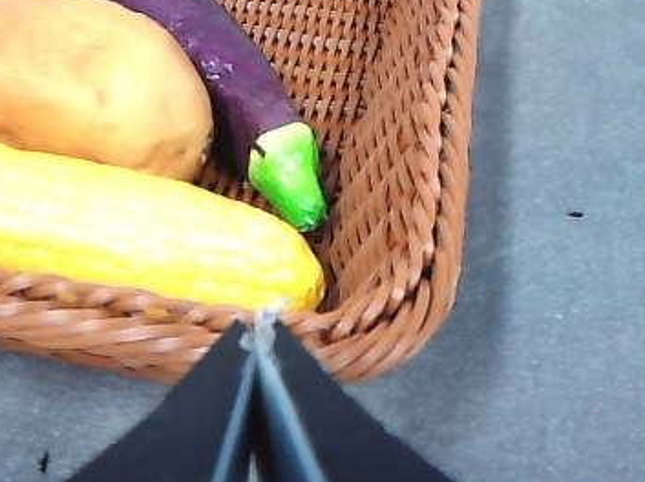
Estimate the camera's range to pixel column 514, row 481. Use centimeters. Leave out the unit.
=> 22.4
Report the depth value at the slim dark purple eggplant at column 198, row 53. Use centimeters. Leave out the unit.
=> 26.2
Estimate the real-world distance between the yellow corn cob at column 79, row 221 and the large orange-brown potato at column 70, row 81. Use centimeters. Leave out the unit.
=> 4.2
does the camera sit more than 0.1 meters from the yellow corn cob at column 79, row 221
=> yes
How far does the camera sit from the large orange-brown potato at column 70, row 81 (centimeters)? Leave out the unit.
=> 22.1
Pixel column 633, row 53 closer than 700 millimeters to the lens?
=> yes
